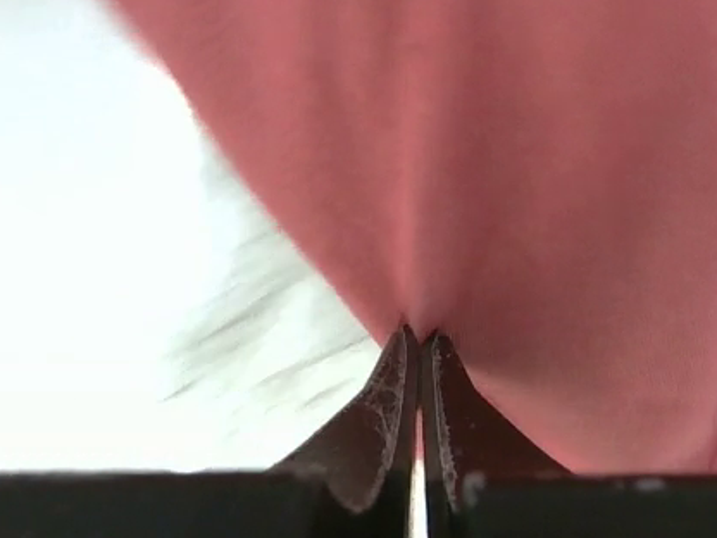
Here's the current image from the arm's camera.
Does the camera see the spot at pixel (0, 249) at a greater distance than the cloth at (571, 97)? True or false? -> True.
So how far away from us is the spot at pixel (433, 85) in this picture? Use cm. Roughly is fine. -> Close to 13 cm.
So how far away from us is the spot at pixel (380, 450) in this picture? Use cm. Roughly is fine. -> About 8 cm from the camera.
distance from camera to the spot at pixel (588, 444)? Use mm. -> 156 mm.
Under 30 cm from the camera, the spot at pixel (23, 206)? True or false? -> True.
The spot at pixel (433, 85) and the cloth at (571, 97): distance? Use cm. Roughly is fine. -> 3 cm
